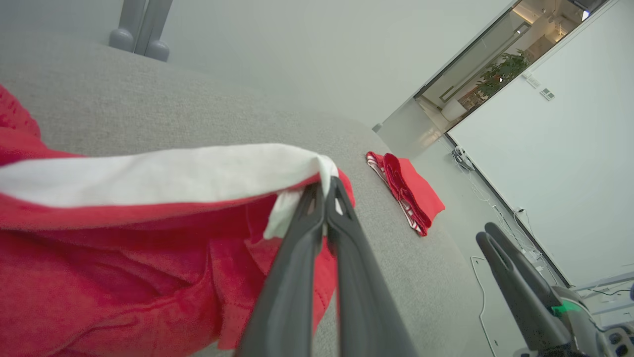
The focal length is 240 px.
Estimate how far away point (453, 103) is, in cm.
430.5
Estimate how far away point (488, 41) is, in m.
3.808
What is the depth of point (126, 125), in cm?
19.3
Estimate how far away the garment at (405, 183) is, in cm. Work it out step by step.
Physical size ≈ 14.1 cm
Edges: (385, 154), (432, 222)
Size in the image = √((432 - 385)² + (222 - 154)²) = 83 px
Distance from the camera = focal length × physical size / size in the image = 240 × 14.1 / 83 = 40.8 cm
